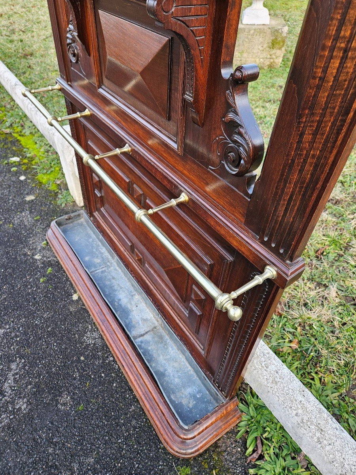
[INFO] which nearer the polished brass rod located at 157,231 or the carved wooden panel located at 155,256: polished brass rod
